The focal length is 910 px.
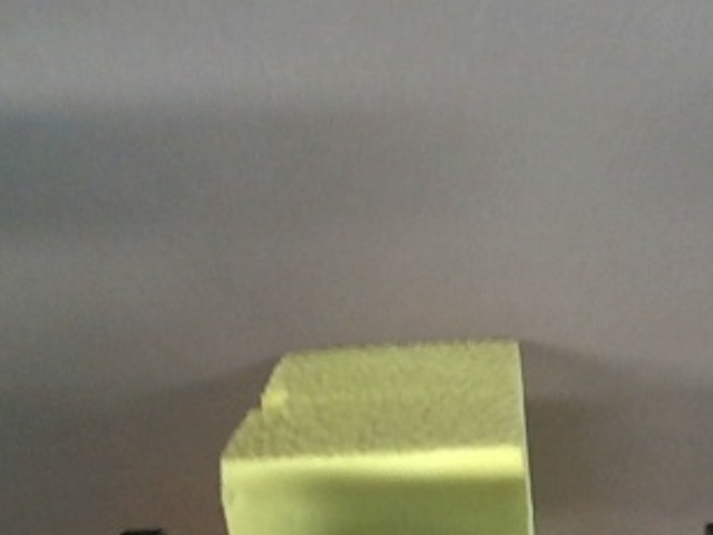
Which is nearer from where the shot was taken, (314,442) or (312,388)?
(314,442)

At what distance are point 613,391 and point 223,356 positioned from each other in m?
0.098

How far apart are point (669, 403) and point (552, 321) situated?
3.7cm

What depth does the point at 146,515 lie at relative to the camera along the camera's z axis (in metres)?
0.253

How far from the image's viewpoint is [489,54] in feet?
0.670

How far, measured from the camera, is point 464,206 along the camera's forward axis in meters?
0.215

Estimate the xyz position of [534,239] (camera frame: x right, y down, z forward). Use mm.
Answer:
(43, -7, 215)

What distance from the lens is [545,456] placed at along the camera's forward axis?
23.1cm

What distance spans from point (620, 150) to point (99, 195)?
0.125m

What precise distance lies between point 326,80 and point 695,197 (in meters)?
0.091

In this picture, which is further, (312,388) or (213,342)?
(213,342)

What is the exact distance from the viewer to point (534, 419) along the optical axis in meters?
0.228

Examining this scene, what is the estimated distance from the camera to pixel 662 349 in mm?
218

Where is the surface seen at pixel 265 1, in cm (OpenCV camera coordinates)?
(-2.0, -6.1, 20.9)

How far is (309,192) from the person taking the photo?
22.0cm

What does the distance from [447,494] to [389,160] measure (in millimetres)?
84

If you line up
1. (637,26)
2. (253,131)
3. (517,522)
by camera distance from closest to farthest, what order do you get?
(517,522)
(637,26)
(253,131)

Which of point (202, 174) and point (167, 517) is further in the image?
point (167, 517)

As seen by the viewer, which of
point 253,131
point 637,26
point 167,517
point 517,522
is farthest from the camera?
point 167,517

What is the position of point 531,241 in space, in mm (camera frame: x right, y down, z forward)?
(42, -6, 215)

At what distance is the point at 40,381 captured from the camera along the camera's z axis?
9.70 inches

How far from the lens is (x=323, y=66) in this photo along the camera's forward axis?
0.211m

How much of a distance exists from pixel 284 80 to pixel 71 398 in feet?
0.327
